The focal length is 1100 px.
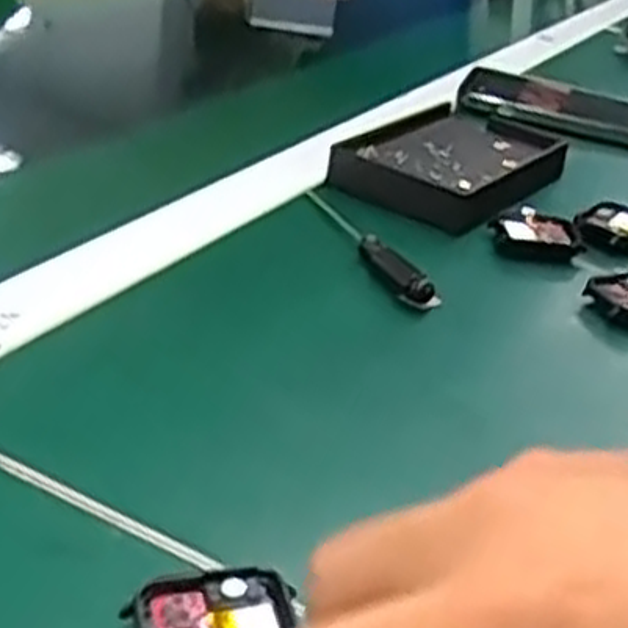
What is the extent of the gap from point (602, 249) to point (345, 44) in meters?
1.10

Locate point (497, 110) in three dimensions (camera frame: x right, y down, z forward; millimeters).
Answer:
(129, -143, 763)

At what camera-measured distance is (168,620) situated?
1.021 ft

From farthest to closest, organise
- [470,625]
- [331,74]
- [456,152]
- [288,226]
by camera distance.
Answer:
[331,74] → [456,152] → [288,226] → [470,625]

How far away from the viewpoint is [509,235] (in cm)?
58.0

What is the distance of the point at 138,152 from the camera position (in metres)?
2.03

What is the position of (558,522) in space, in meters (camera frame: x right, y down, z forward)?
(0.051, 0.043, 0.228)

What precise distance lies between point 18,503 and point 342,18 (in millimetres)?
1284

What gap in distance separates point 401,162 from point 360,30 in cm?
99.0

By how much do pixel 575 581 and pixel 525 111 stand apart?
1.928 feet

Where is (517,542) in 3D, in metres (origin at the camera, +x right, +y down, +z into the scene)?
(0.041, 0.046, 0.224)

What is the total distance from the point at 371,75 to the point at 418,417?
1.26 metres

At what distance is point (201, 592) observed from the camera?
1.048 ft

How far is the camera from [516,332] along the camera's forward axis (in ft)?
1.66

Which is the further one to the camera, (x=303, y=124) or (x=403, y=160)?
(x=303, y=124)

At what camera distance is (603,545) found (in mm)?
223

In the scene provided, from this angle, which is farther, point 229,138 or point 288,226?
point 229,138

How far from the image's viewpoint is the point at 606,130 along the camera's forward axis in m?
0.76

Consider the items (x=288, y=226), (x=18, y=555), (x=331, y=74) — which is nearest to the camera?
(x=18, y=555)

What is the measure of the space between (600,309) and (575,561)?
31.8 centimetres

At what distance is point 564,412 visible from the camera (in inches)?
17.94

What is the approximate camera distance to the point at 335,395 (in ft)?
1.52

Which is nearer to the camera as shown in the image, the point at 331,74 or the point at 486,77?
the point at 486,77
